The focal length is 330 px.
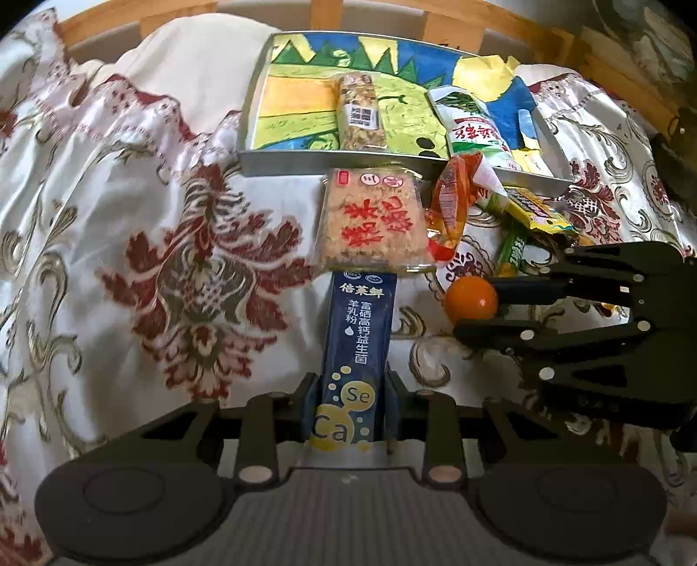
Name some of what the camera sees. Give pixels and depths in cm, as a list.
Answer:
- green-white packet [472, 130]: 29.8 cm
- grey tray [304, 162]: 25.7 cm
- bedspread [152, 243]: 20.2 cm
- nut bar [357, 111]: 27.0 cm
- rice-cracker pack [373, 220]: 22.4 cm

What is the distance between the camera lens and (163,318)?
0.173 meters

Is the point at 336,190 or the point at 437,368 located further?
the point at 336,190

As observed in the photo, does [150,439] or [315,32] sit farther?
[315,32]

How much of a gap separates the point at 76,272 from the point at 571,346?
0.273 m

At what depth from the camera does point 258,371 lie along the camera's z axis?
0.176 meters

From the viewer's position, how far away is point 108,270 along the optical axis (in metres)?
0.167

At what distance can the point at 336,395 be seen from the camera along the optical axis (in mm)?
148

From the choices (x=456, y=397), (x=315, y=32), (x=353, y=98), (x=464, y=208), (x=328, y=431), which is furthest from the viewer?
(x=315, y=32)

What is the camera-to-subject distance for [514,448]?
0.063 m

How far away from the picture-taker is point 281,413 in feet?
0.322

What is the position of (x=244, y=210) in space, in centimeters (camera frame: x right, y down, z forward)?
(-8.5, -7.3, 24.0)

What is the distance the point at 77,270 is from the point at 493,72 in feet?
1.783

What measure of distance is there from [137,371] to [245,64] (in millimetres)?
378

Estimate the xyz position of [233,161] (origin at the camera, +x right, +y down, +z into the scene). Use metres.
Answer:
(-0.111, -0.132, 0.269)

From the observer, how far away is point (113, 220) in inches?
7.00

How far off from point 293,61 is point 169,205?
266 millimetres

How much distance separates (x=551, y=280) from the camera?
0.167 metres
